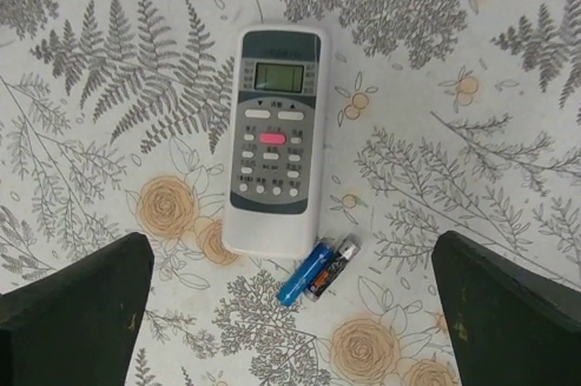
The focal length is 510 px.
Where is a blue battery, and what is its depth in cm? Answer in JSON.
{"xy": [319, 257], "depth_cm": 29.4}
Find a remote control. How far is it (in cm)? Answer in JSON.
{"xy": [281, 61], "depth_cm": 28.6}
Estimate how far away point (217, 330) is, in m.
0.314
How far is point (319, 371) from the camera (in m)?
0.304
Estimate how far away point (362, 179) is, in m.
0.297
